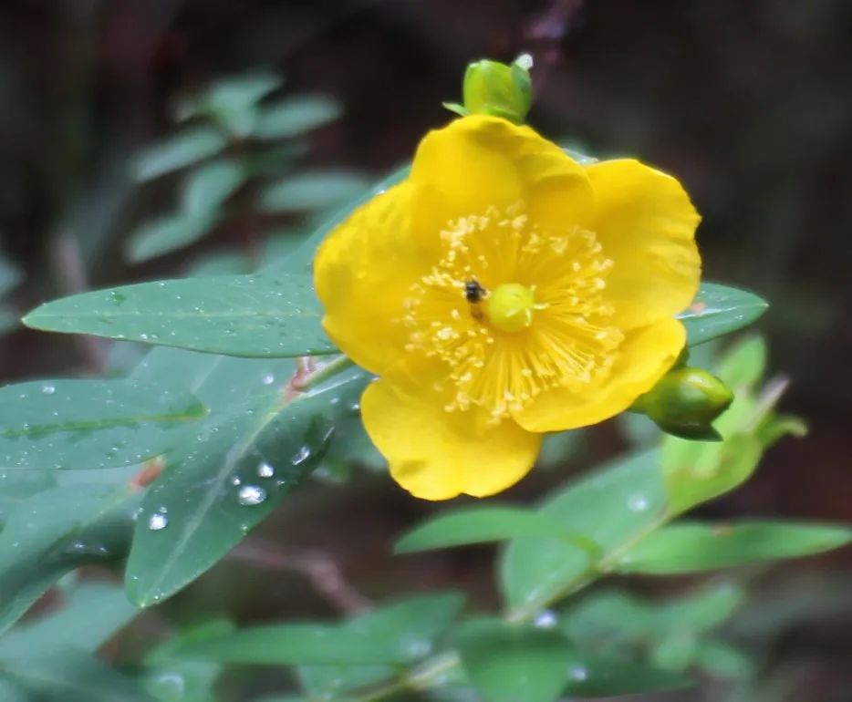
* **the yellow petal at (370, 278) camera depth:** 20.0cm
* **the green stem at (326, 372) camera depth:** 20.8cm
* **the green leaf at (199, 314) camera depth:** 19.4cm
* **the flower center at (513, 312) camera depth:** 21.3cm
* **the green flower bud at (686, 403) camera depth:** 19.2cm
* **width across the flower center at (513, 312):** 2.7cm
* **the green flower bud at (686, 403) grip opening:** 0.9cm
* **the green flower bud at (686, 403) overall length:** 1.3cm
